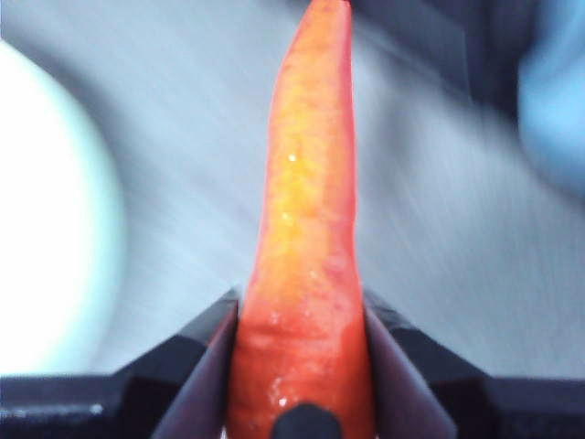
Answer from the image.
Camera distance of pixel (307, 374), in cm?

About 9.0 centimetres.

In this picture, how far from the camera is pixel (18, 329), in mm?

About 190 millimetres.

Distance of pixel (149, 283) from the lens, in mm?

About 192 millimetres.

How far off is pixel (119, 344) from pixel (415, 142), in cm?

About 16.8 centimetres.

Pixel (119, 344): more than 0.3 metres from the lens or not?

No.

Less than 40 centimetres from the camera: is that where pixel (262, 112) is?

Yes.

